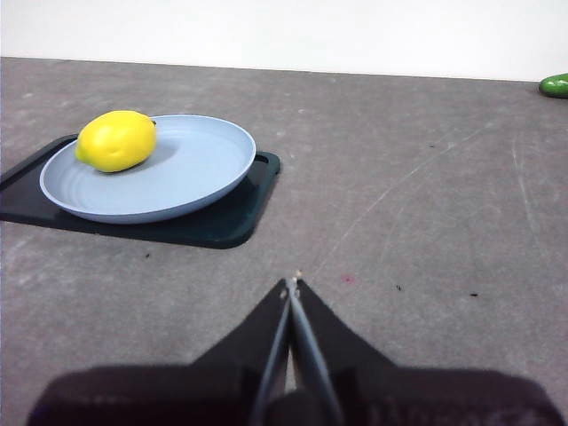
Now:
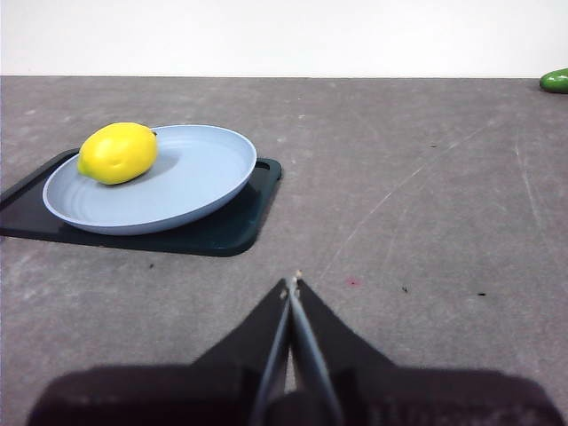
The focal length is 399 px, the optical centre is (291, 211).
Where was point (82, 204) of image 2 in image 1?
[79, 191]
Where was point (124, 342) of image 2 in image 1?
[119, 330]
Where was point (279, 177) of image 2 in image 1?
[277, 171]
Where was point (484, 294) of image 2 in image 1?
[476, 294]
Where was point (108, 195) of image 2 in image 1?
[106, 183]
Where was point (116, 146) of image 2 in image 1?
[115, 134]
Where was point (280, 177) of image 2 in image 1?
[278, 172]
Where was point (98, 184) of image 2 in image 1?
[96, 171]
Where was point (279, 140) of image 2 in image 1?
[278, 134]
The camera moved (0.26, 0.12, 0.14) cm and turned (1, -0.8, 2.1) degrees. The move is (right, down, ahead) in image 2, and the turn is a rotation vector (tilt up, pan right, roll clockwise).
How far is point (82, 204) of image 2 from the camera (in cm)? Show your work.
Match in image 1: (79, 191)
Lens distortion: small
Without the rotation = (79, 191) rotated by (-1, 0.8, -2.1) degrees = (86, 206)
Parallax in x = 86 - 82 = 4 px, too small to triangulate
Depth by eye ≈ 37.9 cm
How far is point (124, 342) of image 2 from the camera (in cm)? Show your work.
Match in image 1: (119, 330)
Lens distortion: small
Without the rotation = (119, 330) rotated by (-1, 0.8, -2.1) degrees = (129, 343)
Parallax in x = 129 - 124 = 5 px, too small to triangulate
Depth by eye ≈ 26.2 cm
